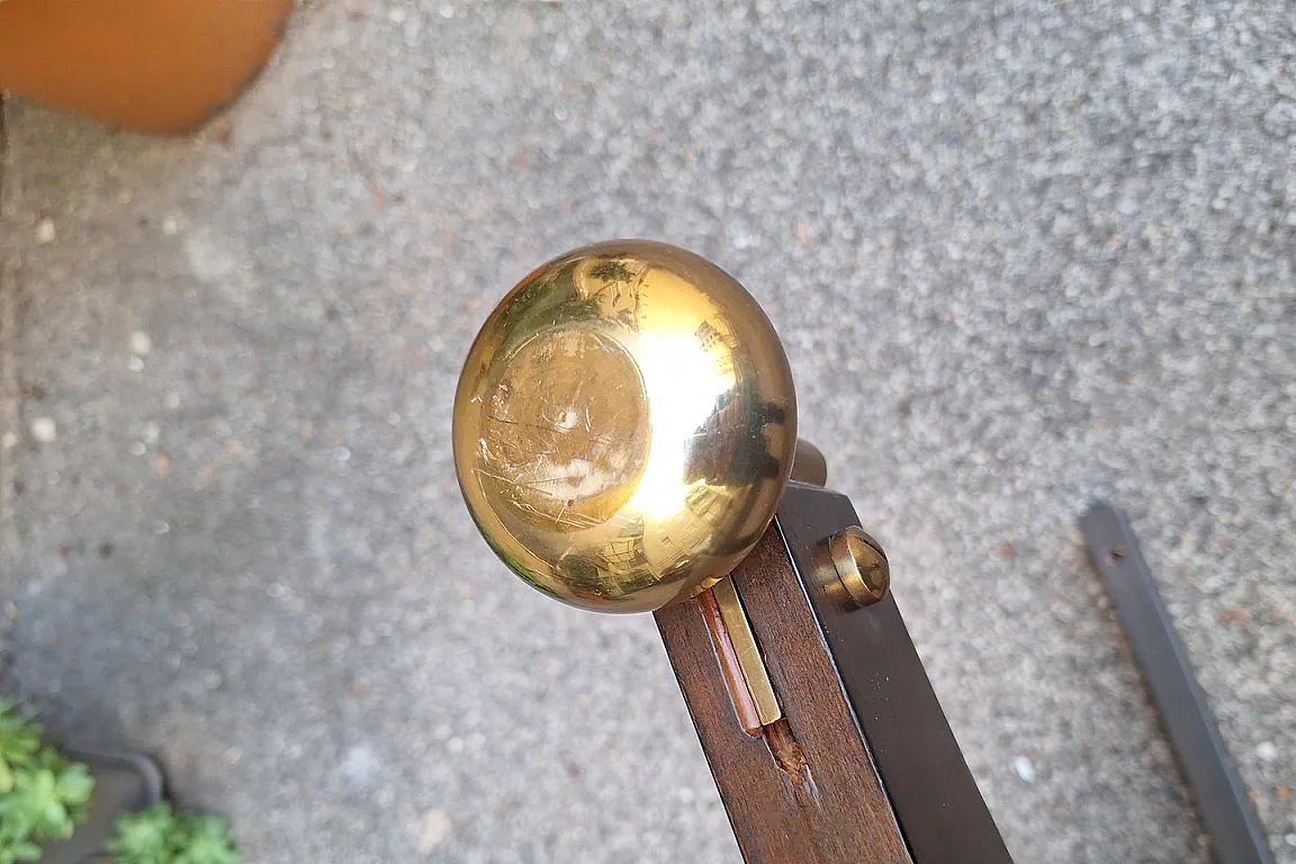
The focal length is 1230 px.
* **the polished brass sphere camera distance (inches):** 6
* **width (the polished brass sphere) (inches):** 2
